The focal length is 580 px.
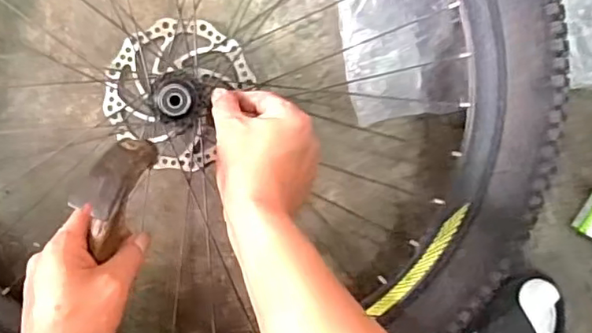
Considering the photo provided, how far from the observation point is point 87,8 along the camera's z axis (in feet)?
1.829

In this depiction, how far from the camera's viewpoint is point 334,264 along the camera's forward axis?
0.633 m

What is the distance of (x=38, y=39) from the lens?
54.9 cm

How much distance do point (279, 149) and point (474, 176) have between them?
21.1 cm

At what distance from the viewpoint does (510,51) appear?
1.811 feet

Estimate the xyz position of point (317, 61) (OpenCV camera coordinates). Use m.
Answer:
(0.017, -0.108, 0.609)

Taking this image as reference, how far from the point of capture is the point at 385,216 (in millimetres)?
639

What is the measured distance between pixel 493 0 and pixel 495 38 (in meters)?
0.033

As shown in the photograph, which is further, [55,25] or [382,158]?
[382,158]

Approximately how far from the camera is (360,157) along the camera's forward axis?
627 mm

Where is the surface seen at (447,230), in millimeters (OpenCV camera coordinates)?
(128, 56, 583)

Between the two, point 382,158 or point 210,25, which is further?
point 382,158

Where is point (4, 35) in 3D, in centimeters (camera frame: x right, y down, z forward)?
(-29.8, -13.5, 54.1)

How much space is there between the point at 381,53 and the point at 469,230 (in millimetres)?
179

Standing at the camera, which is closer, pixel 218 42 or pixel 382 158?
pixel 218 42

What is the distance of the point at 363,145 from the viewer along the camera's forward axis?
2.049 ft

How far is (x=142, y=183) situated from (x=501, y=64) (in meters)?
0.342

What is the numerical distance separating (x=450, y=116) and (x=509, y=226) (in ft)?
0.413

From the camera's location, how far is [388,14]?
0.592 m

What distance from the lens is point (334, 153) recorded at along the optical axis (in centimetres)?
61.6

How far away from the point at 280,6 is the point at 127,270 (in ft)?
1.020
